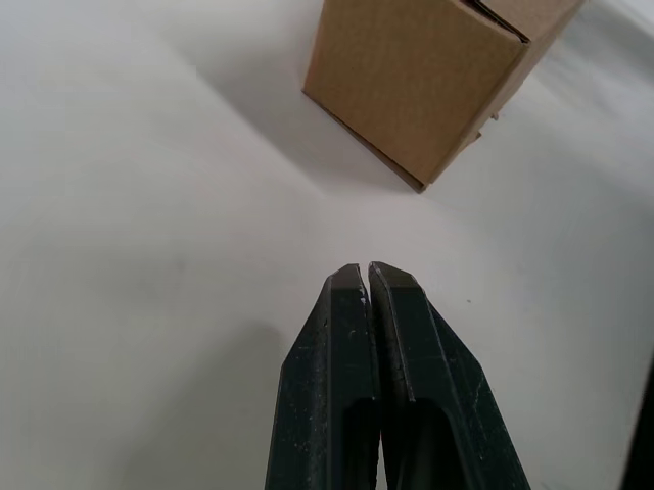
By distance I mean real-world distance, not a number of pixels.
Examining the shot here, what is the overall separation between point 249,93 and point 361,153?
5.0 cm

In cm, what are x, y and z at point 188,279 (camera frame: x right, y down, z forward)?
(-3.8, 1.0, 11.0)

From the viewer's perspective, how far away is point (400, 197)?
0.154 m

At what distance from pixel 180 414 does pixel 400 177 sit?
0.113m

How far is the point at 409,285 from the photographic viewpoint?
0.078 metres

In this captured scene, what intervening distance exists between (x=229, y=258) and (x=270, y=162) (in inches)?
1.69

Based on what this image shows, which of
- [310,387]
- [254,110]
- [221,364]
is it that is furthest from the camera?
[254,110]

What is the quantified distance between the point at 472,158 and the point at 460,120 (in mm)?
48

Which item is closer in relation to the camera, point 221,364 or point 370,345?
point 370,345

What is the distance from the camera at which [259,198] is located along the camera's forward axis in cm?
13.3

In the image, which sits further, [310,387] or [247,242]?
[247,242]

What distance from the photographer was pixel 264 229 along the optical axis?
0.127m

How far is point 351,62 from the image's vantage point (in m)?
0.143

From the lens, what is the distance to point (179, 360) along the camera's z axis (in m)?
0.098

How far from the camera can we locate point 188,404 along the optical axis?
93mm

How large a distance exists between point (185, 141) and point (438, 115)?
3.37 inches

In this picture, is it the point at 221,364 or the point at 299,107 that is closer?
the point at 221,364

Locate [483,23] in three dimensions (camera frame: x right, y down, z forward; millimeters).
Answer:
(43, -60, 110)

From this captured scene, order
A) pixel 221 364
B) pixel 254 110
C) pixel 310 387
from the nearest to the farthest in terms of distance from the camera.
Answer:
pixel 310 387, pixel 221 364, pixel 254 110

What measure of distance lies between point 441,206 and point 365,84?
0.178ft

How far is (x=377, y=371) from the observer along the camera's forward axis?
6.2 centimetres

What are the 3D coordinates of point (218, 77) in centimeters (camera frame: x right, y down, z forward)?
(-4.2, -6.5, 15.6)

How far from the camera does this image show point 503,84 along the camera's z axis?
0.389ft
